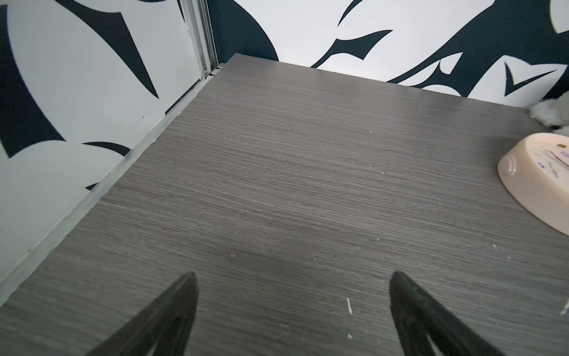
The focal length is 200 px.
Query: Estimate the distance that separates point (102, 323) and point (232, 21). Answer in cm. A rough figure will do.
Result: 43 cm
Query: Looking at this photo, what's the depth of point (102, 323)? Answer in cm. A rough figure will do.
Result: 13 cm
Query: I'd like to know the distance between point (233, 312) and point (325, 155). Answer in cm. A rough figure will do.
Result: 18 cm
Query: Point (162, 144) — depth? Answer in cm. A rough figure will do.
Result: 24 cm
